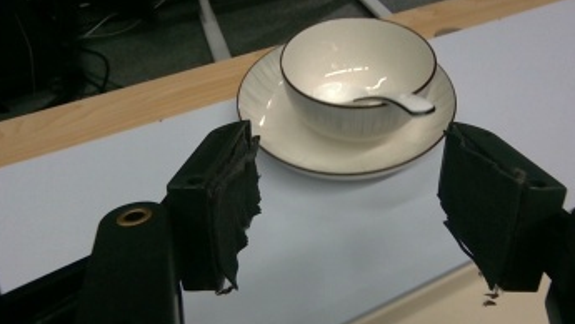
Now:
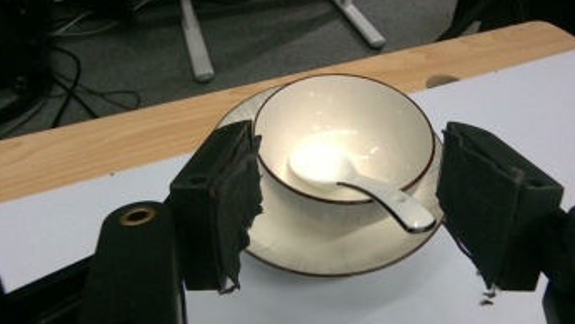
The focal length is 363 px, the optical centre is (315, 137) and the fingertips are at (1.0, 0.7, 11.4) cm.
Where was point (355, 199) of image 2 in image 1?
[370, 104]
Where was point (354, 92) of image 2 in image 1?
[364, 32]
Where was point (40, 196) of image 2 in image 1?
[104, 139]
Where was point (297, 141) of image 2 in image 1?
[317, 78]
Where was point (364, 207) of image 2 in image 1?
[377, 112]
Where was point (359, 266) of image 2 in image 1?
[377, 167]
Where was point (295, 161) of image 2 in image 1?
[316, 94]
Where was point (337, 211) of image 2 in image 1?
[354, 117]
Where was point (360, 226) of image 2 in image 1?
[376, 134]
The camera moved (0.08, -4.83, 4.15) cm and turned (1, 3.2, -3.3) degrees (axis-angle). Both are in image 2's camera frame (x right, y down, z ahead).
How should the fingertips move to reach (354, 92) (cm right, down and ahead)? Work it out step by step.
Match in image 1: (364, 32)
Lens distortion: small
With the camera's turn undone = (364, 32) rotated by (-1, -3.2, 3.3) degrees = (349, 42)
Shift in y = 42 - 92 = -50 px
Pixels from centre = 42 - 137 = -95 px
Depth = (focal length · move down - pixels from centre · move ahead) / shift = (363 · (-4.83) - (-95) · 4.15) / (-50) = (-1753.29 - (-394.25)) / (-50) = -1359.04 / (-50) = 27.2 cm
Right of the camera = (x - centre x) · depth / focal length = (354 - 315) · 27.2 / 363 = 2.9 cm
Down from the camera = (y - centre y) · depth / focal length = (92 - 137) · 27.2 / 363 = -3.4 cm
Offset = (right, down, depth) - fingertips = (2.9, -3.4, 27.2) - (1.0, 0.7, 11.4) = (1.9, -4.1, 15.8) cm
Would the fingertips close on that exact spot? no
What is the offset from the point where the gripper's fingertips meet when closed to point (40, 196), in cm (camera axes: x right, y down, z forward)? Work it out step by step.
Match in image 1: (104, 139)
Lens distortion: small
With the camera's turn undone = (104, 139) rotated by (-1, -3.2, 3.3) degrees = (76, 132)
Shift in y = 132 - 196 = -64 px
Pixels from centre = 132 - 137 = -5 px
Depth = (focal length · move down - pixels from centre · move ahead) / shift = (363 · (-4.83) - (-5) · 4.15) / (-64) = (-1753.29 - (-20.75)) / (-64) = -1732.54 / (-64) = 27.1 cm
Right of the camera ≈ -20.8 cm
Down from the camera ≈ 4.4 cm
Offset = (right, down, depth) - fingertips = (-20.8, 4.4, 27.1) - (1.0, 0.7, 11.4) = (-21.8, 3.7, 15.7) cm
Would the fingertips close on that exact spot? no
